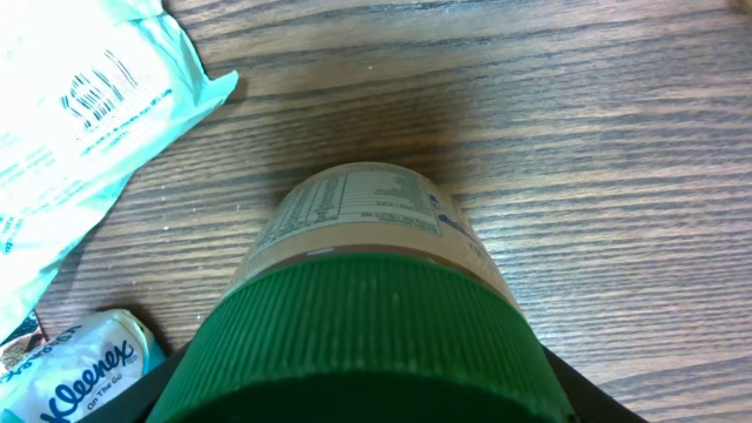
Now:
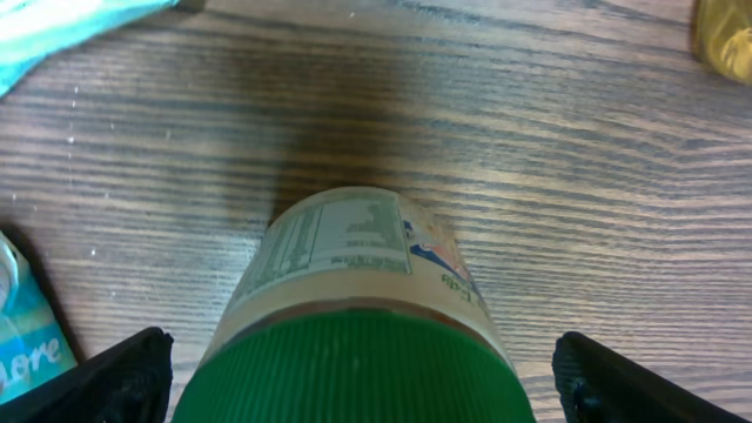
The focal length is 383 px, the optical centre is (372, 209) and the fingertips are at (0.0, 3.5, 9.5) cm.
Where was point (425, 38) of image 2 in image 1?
[442, 70]
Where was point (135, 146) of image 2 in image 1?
[215, 222]
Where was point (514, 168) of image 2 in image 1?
[560, 169]
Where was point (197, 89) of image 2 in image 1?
[254, 164]
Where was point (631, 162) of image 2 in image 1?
[692, 135]
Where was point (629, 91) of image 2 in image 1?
[668, 64]
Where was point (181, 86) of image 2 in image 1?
[240, 164]
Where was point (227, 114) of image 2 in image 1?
[282, 179]
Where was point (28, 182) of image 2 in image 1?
[142, 268]
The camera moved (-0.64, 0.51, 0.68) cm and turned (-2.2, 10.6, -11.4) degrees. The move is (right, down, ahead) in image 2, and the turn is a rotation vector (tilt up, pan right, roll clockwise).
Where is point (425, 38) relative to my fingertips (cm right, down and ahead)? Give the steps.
Same point in image 1: (442, 70)
Lens distortion: small
Corrected for the turn = (442, 70) rotated by (2.2, -10.6, 11.4) degrees = (398, 66)
Parallax in y = 66 − 38 = 28 px
Pixels from centre = 66 − 209 = -143 px
Depth = (focal length × move down − pixels from centre × move ahead) ÷ parallax = (383 × 0.51 − (-143) × 0.68) ÷ 28 = (195.33 − (-97.24)) ÷ 28 = 292.57 ÷ 28 = 10.4 cm
Right of the camera = (x − centre x) × depth ÷ focal length = (425 − 372) × 10.4 ÷ 383 = 1.4 cm
Down from the camera = (y − centre y) × depth ÷ focal length = (38 − 209) × 10.4 ÷ 383 = -4.6 cm
Offset = (right, down, depth) − fingertips = (1.4, -4.6, 10.4) − (0.0, 3.5, 9.5) = (1.4, -8.1, 0.9) cm
Is that point where the fingertips would close? no
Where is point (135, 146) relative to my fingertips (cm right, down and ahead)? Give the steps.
Same point in image 1: (215, 222)
Lens distortion: small
Corrected for the turn = (215, 222) rotated by (2.2, -10.6, 11.4) degrees = (127, 166)
Parallax in y = 166 − 146 = 20 px
Pixels from centre = 166 − 209 = -43 px
Depth = (focal length × move down − pixels from centre × move ahead) ÷ parallax = (383 × 0.51 − (-43) × 0.68) ÷ 20 = (195.33 − (-29.24)) ÷ 20 = 224.57 ÷ 20 = 11.2 cm
Right of the camera = (x − centre x) × depth ÷ focal length = (135 − 372) × 11.2 ÷ 383 = -6.9 cm
Down from the camera = (y − centre y) × depth ÷ focal length = (146 − 209) × 11.2 ÷ 383 = -1.8 cm
Offset = (right, down, depth) − fingertips = (-6.9, -1.8, 11.2) − (0.0, 3.5, 9.5) = (-6.9, -5.3, 1.7) cm
Is that point where the fingertips would close? no
